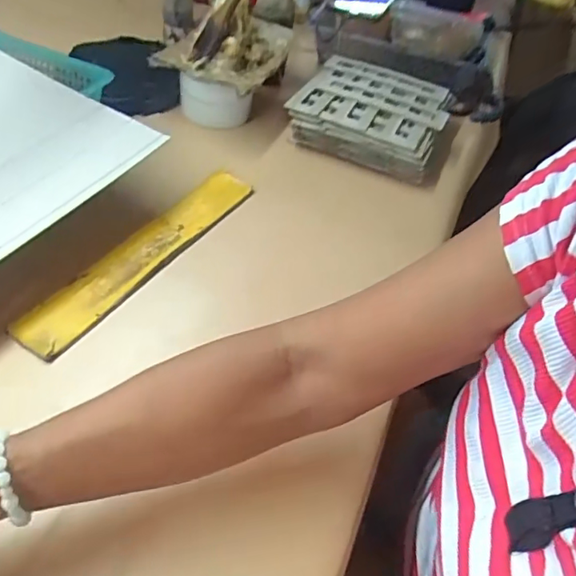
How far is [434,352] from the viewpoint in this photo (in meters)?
0.290

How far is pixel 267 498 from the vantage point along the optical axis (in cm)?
37.0

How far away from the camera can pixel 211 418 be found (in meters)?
0.306

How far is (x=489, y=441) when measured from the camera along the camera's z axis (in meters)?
0.283

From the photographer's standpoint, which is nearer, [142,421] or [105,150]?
[142,421]

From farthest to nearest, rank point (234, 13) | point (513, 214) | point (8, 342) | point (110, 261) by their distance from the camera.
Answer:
point (234, 13) → point (110, 261) → point (8, 342) → point (513, 214)

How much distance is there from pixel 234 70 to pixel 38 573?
1.622 feet

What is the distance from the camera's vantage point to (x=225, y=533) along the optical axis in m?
0.359

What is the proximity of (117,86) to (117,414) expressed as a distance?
0.459 meters

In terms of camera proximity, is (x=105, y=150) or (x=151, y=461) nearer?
(x=151, y=461)

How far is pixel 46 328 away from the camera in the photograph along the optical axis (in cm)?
42.7

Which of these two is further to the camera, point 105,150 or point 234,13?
point 234,13

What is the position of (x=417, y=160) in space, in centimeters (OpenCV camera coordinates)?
(14.0, -13.8, 59.0)

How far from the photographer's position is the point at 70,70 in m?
0.591

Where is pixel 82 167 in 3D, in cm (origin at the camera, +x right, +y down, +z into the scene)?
(-18.1, -10.6, 47.9)

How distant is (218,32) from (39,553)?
499 millimetres

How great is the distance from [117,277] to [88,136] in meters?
0.136

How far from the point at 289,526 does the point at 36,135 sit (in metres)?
0.394

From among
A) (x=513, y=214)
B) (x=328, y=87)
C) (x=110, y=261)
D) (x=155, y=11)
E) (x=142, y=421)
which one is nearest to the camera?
(x=513, y=214)

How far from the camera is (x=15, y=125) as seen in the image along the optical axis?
1.591ft

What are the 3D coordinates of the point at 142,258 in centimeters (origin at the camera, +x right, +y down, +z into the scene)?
(-13.2, -2.7, 49.7)

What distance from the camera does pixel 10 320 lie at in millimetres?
432

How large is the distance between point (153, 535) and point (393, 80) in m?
0.580
